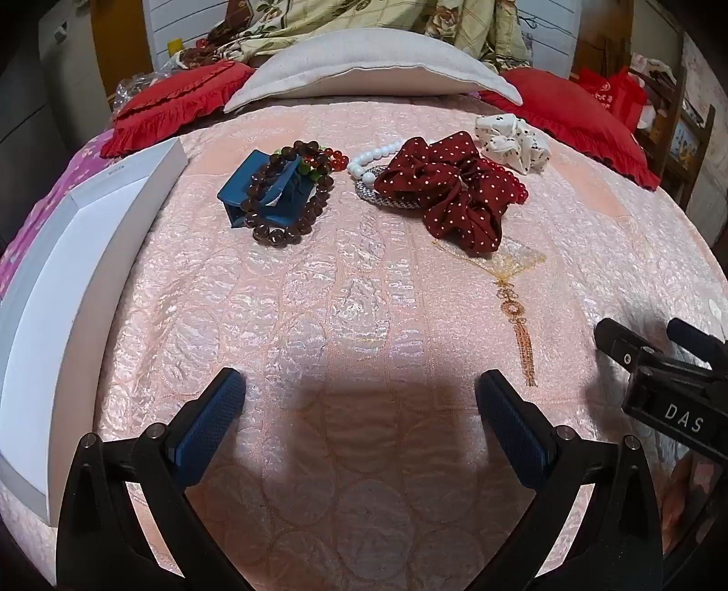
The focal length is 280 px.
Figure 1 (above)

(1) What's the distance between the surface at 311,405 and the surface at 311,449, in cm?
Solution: 1.8
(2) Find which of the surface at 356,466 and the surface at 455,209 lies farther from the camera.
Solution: surface at 455,209
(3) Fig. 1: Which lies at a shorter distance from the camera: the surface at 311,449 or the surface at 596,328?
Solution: surface at 311,449
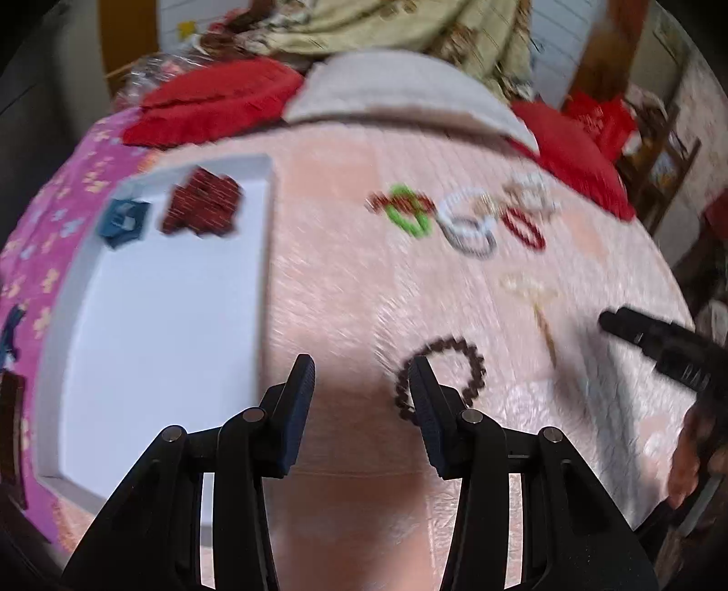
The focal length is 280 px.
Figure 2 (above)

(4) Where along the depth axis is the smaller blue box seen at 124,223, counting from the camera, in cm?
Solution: 21.1
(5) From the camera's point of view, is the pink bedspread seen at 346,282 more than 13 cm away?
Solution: yes
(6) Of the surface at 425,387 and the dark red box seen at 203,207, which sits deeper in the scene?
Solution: dark red box seen at 203,207
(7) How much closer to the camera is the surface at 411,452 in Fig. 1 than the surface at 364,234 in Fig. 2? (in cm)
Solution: 16.2
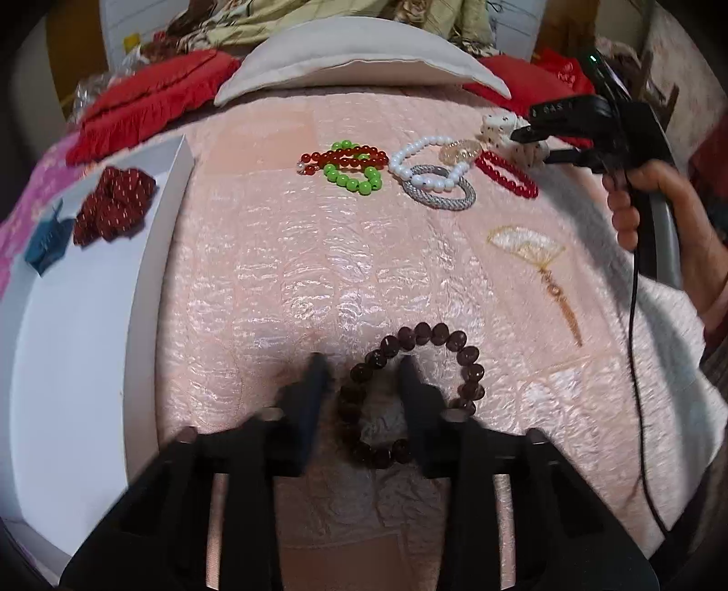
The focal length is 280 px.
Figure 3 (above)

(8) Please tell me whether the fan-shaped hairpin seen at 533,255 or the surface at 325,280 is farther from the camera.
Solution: fan-shaped hairpin seen at 533,255
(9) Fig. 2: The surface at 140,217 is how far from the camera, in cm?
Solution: 22.9
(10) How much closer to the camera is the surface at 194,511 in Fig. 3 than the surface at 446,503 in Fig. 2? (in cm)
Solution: 9.7
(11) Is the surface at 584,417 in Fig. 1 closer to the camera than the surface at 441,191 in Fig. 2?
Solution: yes
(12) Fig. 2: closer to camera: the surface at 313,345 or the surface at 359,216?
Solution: surface at 313,345
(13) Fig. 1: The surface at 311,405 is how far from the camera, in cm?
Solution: 10.7
